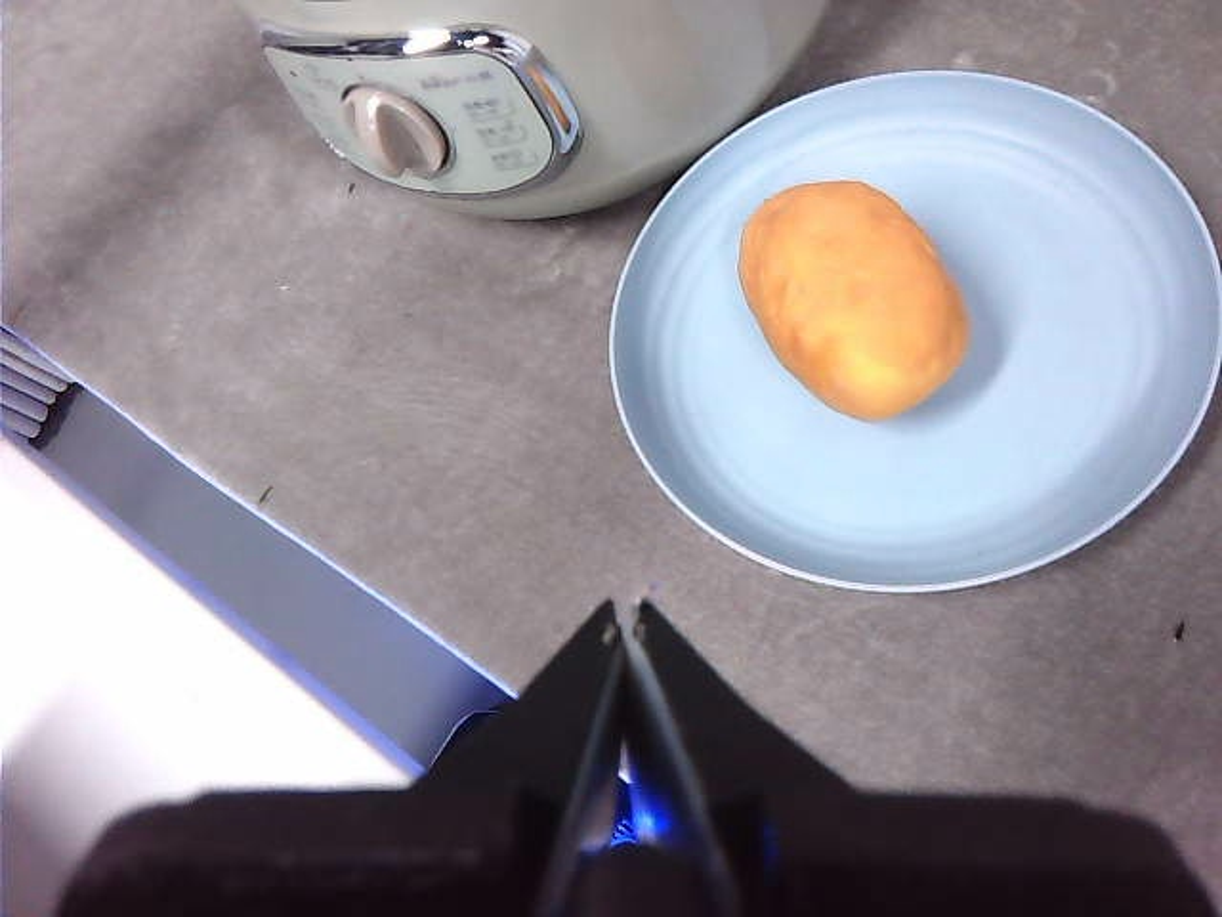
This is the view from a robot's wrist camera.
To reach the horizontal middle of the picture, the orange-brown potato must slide left.
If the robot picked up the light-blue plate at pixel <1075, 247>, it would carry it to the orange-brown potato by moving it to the left in the frame.
